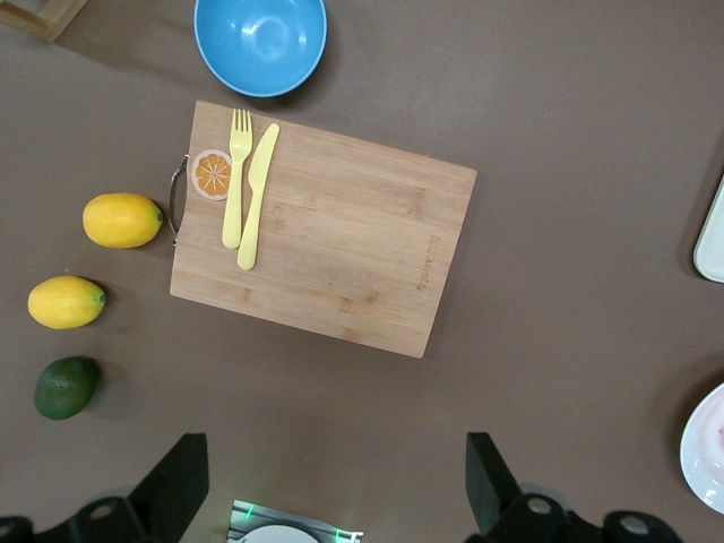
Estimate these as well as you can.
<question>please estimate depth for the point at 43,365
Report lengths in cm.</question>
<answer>About 58.7 cm from the camera.</answer>
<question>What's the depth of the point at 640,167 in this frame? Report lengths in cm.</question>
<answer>Around 49.3 cm.</answer>
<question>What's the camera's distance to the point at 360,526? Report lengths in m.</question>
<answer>It's about 0.614 m away.</answer>
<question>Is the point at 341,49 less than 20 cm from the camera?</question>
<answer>no</answer>
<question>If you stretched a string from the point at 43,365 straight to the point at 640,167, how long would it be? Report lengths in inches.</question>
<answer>Best guess: 31.2 in.</answer>
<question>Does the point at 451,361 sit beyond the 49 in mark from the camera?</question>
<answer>no</answer>
